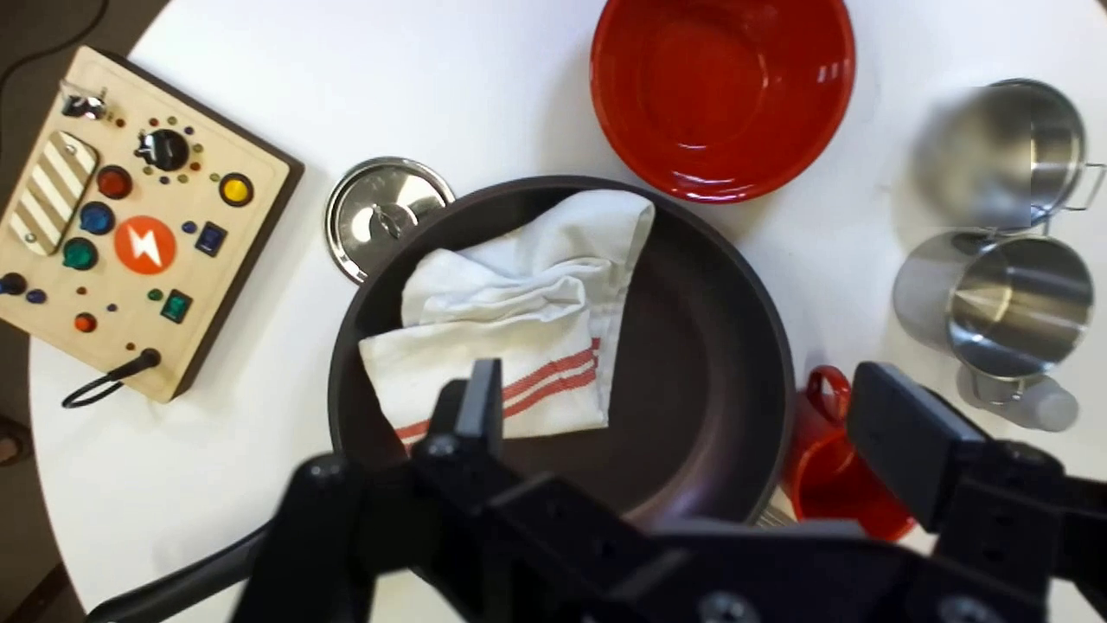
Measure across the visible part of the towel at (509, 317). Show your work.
Actual size ≈ 14.1 cm
Edge pixels: (503, 236), (520, 437)
Apparent size = √((520 − 503)² + (437 − 236)²) = 202 px
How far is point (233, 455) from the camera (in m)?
0.486
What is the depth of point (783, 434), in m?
0.412
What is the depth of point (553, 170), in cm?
44.8
